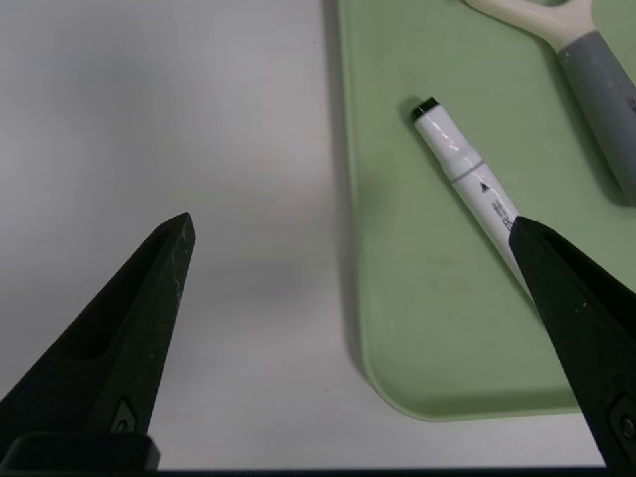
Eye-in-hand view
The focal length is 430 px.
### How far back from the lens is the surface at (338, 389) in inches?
8.1 in.

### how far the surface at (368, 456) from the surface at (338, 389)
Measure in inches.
1.4 in.

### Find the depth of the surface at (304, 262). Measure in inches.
8.1 in.

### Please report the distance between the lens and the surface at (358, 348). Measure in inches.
8.1 in.

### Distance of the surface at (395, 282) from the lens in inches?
8.0 in.

